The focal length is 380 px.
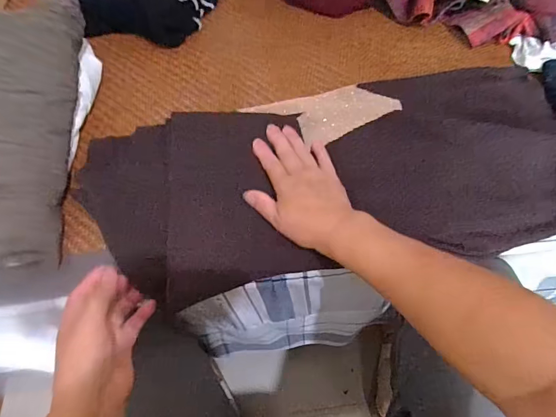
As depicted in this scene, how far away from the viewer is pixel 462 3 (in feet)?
1.79

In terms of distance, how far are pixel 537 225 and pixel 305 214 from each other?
0.875 ft

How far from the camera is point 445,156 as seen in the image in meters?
0.44

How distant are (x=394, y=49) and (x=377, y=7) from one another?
92 mm

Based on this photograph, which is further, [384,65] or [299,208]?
[384,65]

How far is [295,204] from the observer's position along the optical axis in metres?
0.40

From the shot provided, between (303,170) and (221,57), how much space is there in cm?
25.1

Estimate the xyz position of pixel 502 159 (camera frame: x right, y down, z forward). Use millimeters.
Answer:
(265, -57, 425)

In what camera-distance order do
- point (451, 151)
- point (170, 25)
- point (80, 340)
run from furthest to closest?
point (170, 25) → point (451, 151) → point (80, 340)

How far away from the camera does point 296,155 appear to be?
0.45 m

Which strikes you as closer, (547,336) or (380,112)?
(547,336)

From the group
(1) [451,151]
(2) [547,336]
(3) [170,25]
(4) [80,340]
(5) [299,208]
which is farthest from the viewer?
(3) [170,25]

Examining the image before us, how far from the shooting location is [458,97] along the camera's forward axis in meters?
0.48

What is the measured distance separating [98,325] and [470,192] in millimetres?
411

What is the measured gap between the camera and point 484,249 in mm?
410

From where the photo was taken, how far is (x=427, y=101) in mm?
478

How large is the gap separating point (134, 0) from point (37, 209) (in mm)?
367

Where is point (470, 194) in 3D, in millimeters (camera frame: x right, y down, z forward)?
(228, -16, 430)

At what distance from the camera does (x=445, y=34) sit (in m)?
0.55

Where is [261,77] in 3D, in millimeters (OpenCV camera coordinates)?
(-23, -186, 542)

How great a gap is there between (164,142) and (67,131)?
0.11 meters

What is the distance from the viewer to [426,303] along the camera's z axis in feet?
0.97
